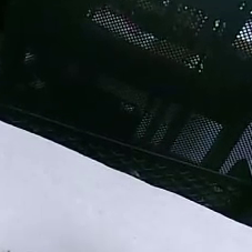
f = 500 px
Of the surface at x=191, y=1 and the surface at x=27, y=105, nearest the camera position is the surface at x=191, y=1.
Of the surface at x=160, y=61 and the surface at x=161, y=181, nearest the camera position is the surface at x=160, y=61.
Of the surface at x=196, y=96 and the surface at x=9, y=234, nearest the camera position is the surface at x=9, y=234.
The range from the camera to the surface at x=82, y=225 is 33 centimeters.
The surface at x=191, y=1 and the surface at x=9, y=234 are 34 centimeters apart.
